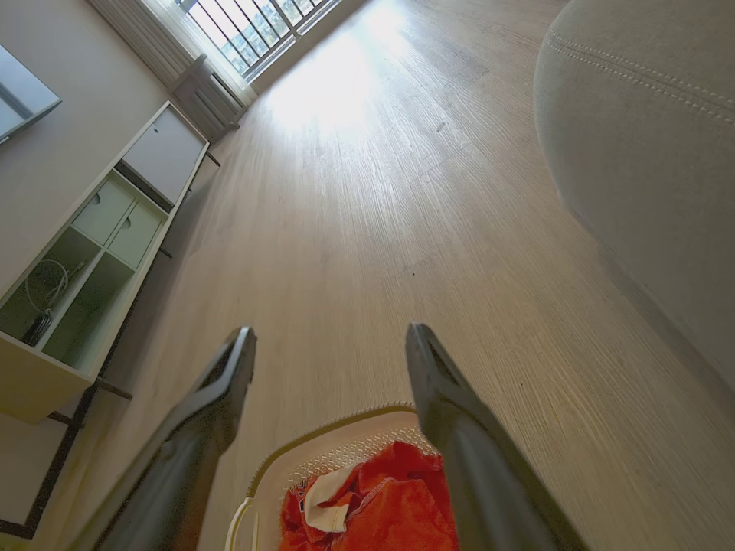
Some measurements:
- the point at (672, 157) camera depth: 25.9 cm
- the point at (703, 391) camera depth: 43.8 cm
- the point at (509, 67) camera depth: 109.2 cm
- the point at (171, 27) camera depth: 281.2 cm
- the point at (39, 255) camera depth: 119.0 cm
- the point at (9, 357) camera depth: 98.4 cm
